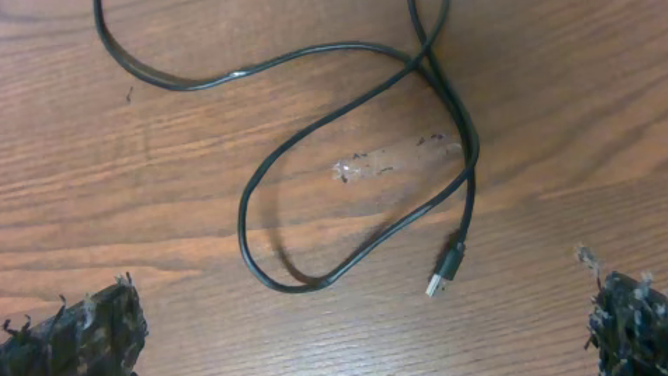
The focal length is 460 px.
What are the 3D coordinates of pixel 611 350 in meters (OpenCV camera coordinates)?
(0.050, 0.029, 0.082)

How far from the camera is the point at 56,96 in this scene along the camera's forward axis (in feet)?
1.133

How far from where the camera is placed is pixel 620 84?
0.873 feet

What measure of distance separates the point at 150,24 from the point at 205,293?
0.203m

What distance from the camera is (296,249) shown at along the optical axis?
29.0cm

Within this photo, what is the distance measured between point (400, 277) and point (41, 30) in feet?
1.095

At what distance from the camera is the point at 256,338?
0.286 m

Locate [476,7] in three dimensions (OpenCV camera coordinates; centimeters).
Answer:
(9.5, -12.0, 29.2)

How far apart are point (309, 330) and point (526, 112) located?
0.618 ft

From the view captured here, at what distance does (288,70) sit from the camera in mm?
311

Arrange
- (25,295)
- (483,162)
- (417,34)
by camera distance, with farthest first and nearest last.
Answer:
1. (25,295)
2. (417,34)
3. (483,162)

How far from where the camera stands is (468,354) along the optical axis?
0.260 metres

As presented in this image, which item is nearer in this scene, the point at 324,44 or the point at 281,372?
the point at 281,372

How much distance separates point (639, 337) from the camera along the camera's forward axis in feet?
0.240

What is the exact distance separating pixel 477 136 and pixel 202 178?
0.597ft

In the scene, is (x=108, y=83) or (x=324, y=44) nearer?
(x=324, y=44)

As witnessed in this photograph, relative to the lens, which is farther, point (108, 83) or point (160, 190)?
point (108, 83)

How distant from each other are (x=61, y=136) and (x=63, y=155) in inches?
0.57

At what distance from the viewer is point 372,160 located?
0.290 meters

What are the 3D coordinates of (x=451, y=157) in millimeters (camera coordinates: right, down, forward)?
(73, -19, 280)

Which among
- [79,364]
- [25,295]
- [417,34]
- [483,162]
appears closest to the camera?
[79,364]

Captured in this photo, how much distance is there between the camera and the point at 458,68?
288 millimetres

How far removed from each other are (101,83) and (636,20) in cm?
37.0
